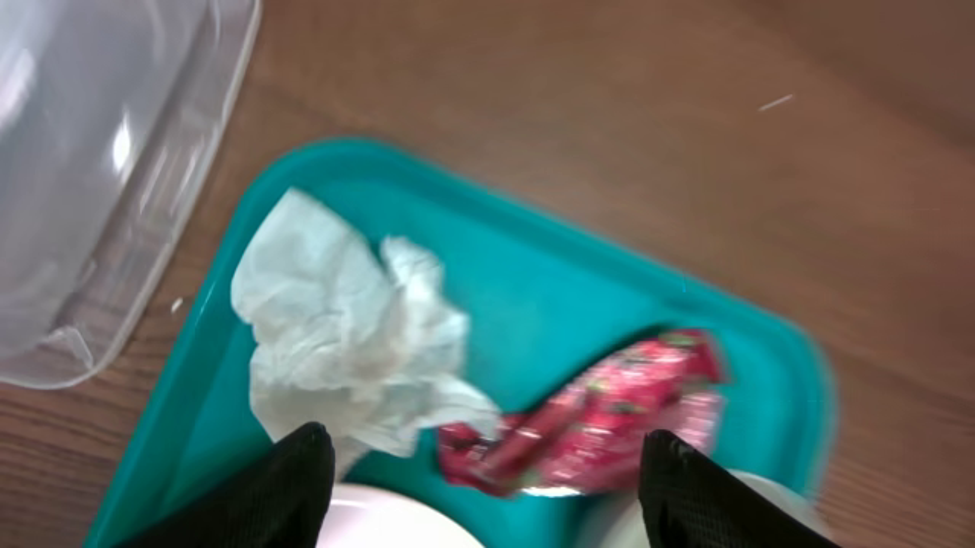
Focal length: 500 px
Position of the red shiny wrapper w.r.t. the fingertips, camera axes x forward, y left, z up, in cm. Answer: (11.5, -3.3, -4.1)
